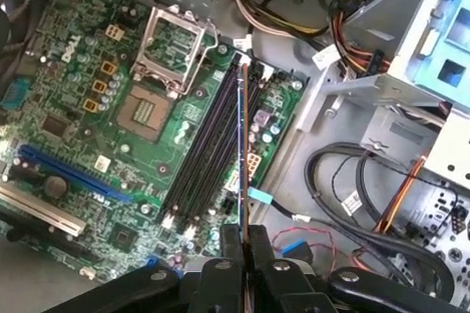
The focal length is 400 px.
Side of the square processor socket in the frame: left.
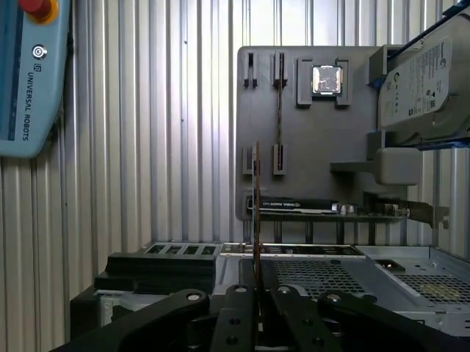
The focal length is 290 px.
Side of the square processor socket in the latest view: right.
